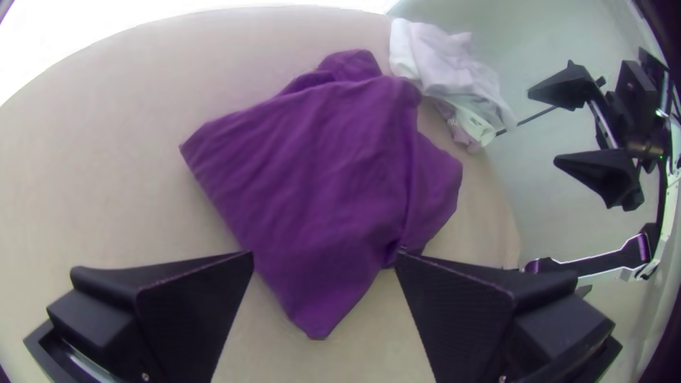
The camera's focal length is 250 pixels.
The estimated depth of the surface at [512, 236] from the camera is 0.521 m.
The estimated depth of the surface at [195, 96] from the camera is 0.196 m.
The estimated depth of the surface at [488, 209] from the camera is 0.450 m.
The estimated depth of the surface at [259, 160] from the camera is 0.166 m.
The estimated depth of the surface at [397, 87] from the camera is 0.217 m.
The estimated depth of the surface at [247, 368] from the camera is 0.158 m.
